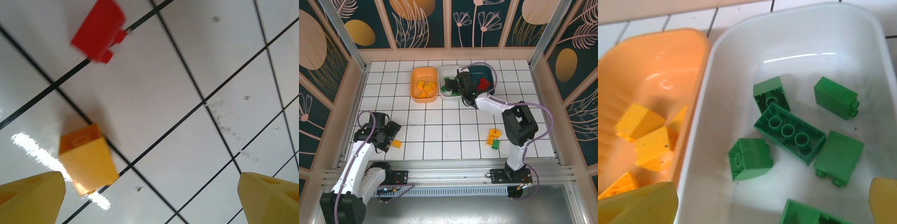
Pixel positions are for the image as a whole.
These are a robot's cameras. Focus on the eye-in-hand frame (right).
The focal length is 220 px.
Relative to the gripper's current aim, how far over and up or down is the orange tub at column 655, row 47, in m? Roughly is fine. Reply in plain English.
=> Correction is 0.15 meters left and 0.02 meters up.
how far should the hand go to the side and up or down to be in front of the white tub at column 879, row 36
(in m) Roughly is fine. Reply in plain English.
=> That's 0.09 meters right and 0.05 meters up.
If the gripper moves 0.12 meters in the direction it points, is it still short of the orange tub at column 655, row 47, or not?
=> yep
